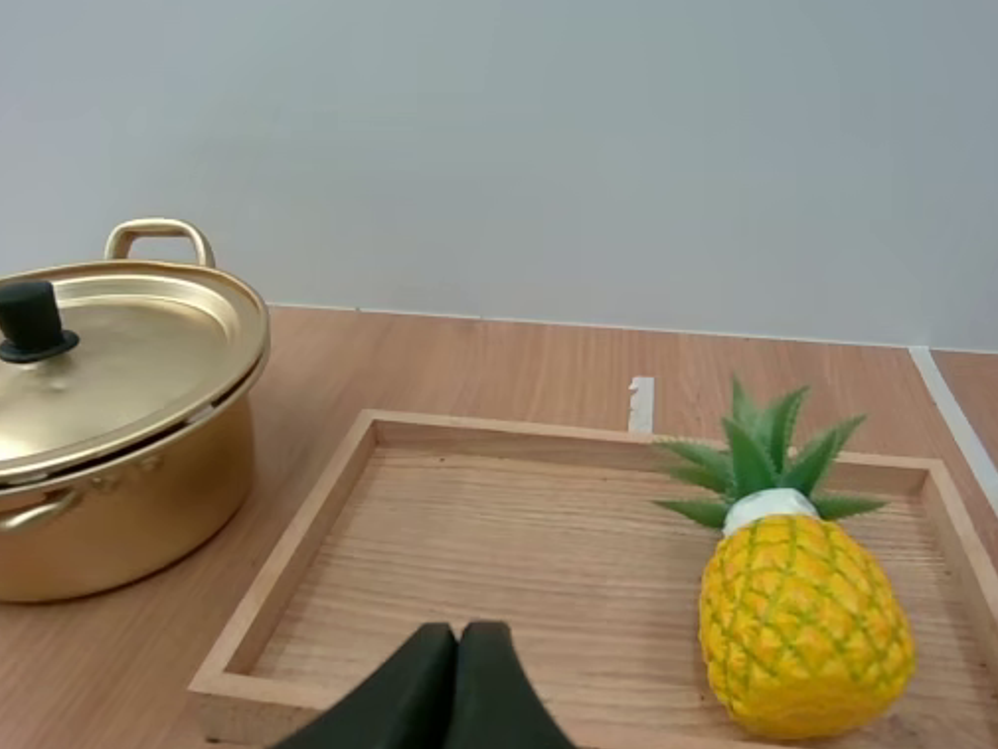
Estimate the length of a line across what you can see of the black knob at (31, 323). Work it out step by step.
Real size ≈ 2.9 cm
Opposite edges: (21, 281), (40, 358)
Apparent size = √((40 - 21)² + (358 - 281)²) = 79 px
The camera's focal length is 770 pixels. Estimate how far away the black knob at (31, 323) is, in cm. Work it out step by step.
Depth = focal length × real size / apparent size = 770 × 2.9 / 79 = 28.3 cm
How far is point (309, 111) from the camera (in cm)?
42.6
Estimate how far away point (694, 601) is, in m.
0.283
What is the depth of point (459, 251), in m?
0.467
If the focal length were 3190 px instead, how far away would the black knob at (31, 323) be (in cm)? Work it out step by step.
Depth = focal length × real size / apparent size = 3190 × 2.9 / 79 = 117.1 cm
